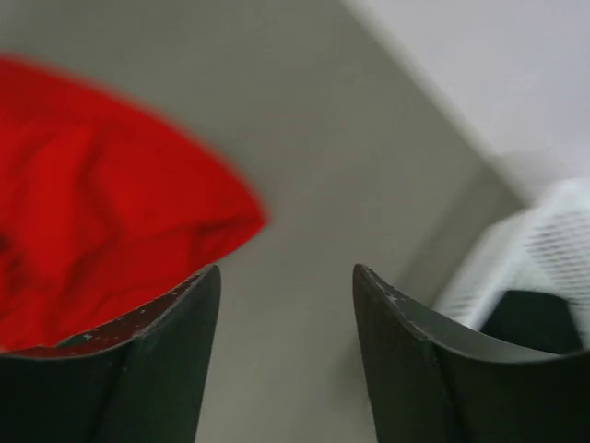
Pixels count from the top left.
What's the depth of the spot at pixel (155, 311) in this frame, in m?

The spot at pixel (155, 311) sits about 0.094 meters away.

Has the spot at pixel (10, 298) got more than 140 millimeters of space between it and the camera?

Yes.

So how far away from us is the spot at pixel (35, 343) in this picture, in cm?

The depth is 30.5 centimeters.

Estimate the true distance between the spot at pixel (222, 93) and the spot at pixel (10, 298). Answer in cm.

~26.8 centimeters

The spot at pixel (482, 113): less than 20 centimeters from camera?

No.

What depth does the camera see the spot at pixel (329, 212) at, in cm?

It's roughly 39.7 centimeters from the lens.

